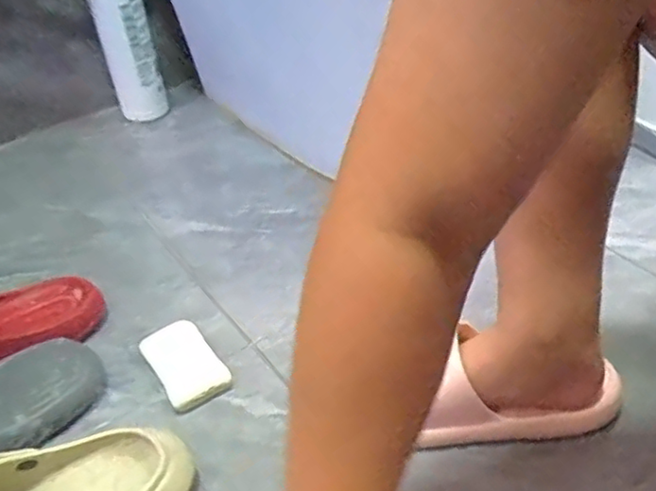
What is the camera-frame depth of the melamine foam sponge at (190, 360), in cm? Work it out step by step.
Edge pixels: (163, 327), (208, 401)
Physical size parallel to the image plane ≈ 8.6 cm
Apparent size = sqrt((208 - 163)^2 + (401 - 327)^2) = 87 px
Focal length ≈ 650 px
Distance = focal length * physical size / apparent size = 650 * 8.6 / 87 = 64.3 cm
